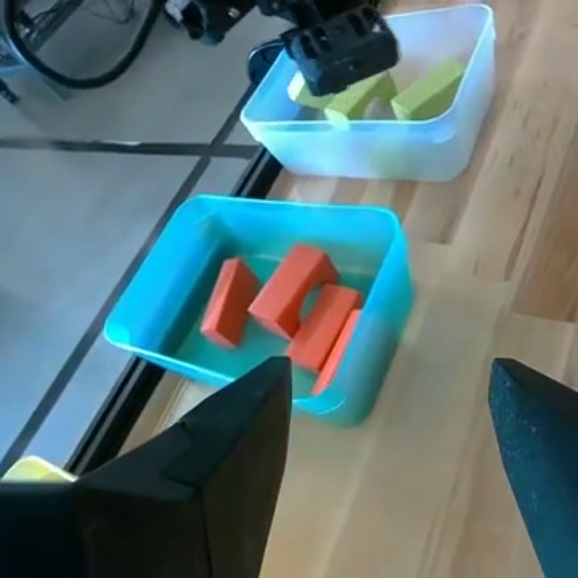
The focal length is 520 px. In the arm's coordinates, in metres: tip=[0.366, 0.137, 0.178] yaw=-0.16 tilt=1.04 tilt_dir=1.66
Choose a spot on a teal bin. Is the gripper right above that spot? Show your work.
Teal bin: pixel (222, 227)
Spot straight below the gripper: (521, 549)
Gap right in the picture: about -0.181 m
Gap up in the picture: about 0.238 m
Picture right, in the arm's axes = (cos(yaw), sin(yaw)) = (cos(-0.16), sin(-0.16)) = (0.987, -0.159)
Picture up, in the arm's axes = (-sin(yaw), cos(yaw)) = (0.159, 0.987)
Move = gap right * picture right + gap up * picture up = -0.181 * (0.987, -0.159) + 0.238 * (0.159, 0.987) = (-0.141, 0.264) m
New position = tip + move = (0.366, 0.137) + (-0.141, 0.264) = (0.225, 0.401) m
Distance to move = sqrt((-0.141)^2 + 0.264^2) = 0.299 m
Lined up (within 0.02 m)? 0.299 >= 0.02, so no
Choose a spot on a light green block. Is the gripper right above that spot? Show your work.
Light green block: pixel (421, 103)
Spot straight below the gripper: (521, 549)
Gap right in the picture: about -0.013 m
Gap up in the picture: about 0.315 m
Picture right, in the arm's axes = (cos(yaw), sin(yaw)) = (cos(-0.16), sin(-0.16)) = (0.987, -0.159)
Picture up, in the arm's axes = (-sin(yaw), cos(yaw)) = (0.159, 0.987)
Move = gap right * picture right + gap up * picture up = -0.013 * (0.987, -0.159) + 0.315 * (0.159, 0.987) = (0.037, 0.313) m
New position = tip + move = (0.366, 0.137) + (0.037, 0.313) = (0.403, 0.450) m
Distance to move = sqrt(0.037^2 + 0.313^2) = 0.315 m
Lined up (within 0.02 m)? 0.315 >= 0.02, so no
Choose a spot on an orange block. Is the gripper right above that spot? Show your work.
Orange block: pixel (304, 272)
Spot straight below the gripper: (521, 549)
Gap right in the picture: about -0.107 m
Gap up in the picture: about 0.174 m
Picture right, in the arm's axes = (cos(yaw), sin(yaw)) = (cos(-0.16), sin(-0.16)) = (0.987, -0.159)
Picture up, in the arm's axes = (-sin(yaw), cos(yaw)) = (0.159, 0.987)
Move = gap right * picture right + gap up * picture up = -0.107 * (0.987, -0.159) + 0.174 * (0.159, 0.987) = (-0.078, 0.189) m
New position = tip + move = (0.366, 0.137) + (-0.078, 0.189) = (0.288, 0.326) m
Distance to move = sqrt((-0.078)^2 + 0.189^2) = 0.204 m
Lined up (within 0.02 m)? 0.204 >= 0.02, so no
